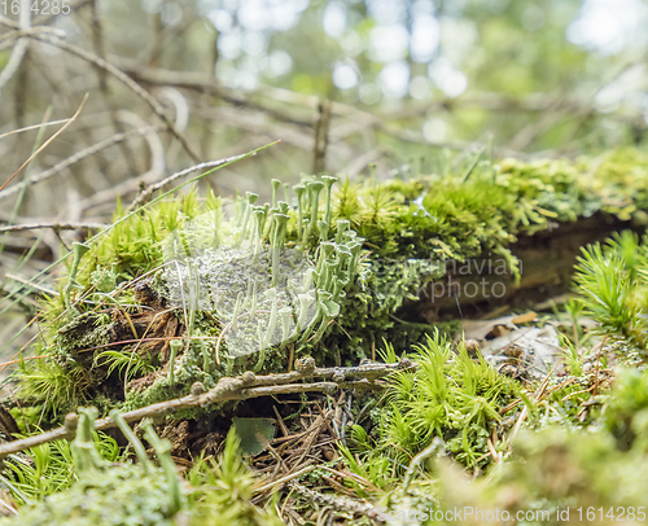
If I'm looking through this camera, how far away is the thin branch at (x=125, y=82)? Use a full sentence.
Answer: The distance from the camera to the thin branch at (x=125, y=82) is 0.201 metres.
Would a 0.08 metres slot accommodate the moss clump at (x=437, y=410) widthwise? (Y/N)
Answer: Y
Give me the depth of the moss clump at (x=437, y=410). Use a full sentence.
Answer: In this image, the depth of the moss clump at (x=437, y=410) is roughly 0.120 metres.
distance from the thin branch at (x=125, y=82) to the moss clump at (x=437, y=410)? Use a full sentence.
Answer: The distance separating the thin branch at (x=125, y=82) and the moss clump at (x=437, y=410) is roughly 0.177 metres.
